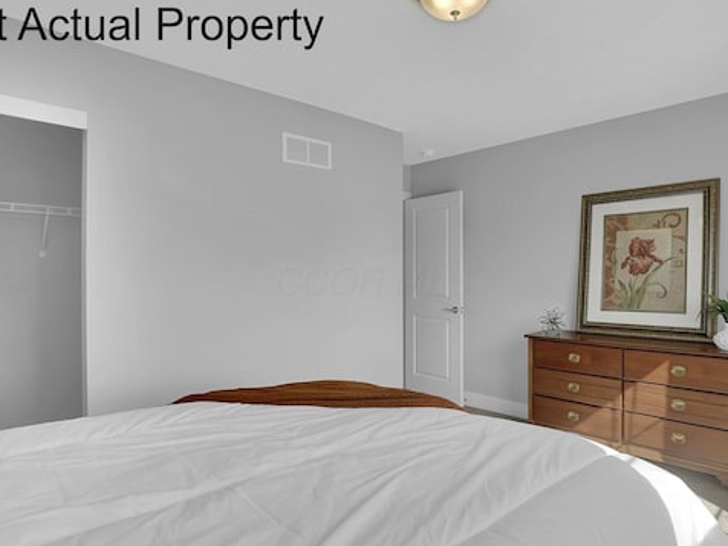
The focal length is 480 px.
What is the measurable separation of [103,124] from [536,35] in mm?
2324

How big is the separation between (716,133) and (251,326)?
3421 millimetres

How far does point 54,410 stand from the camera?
3.20 metres

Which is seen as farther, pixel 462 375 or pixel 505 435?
pixel 462 375

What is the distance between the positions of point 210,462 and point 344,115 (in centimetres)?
295

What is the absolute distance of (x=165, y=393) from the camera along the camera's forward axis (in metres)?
2.79

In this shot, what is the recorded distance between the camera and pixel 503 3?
221cm

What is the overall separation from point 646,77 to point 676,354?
1.74 m

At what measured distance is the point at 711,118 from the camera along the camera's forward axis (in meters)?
3.30

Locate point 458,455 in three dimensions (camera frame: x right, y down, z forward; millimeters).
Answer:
(271, 523, 1374)

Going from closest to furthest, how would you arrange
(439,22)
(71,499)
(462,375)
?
(71,499) → (439,22) → (462,375)

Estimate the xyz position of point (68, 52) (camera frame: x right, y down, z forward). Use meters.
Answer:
(-1.53, -1.14, 2.55)

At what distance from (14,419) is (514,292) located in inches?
152

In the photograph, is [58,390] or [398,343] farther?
[398,343]

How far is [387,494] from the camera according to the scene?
112 centimetres

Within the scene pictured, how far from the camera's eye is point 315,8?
2281 mm

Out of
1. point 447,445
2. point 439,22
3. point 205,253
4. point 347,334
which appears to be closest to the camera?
point 447,445

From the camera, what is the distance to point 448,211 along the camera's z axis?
4.61 meters

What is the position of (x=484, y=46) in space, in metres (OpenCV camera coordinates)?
(0.65, -1.21, 2.60)

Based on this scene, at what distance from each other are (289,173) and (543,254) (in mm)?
2279

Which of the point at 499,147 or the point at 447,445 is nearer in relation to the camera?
the point at 447,445

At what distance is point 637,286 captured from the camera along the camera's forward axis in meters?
3.59

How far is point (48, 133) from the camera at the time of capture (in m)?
3.19
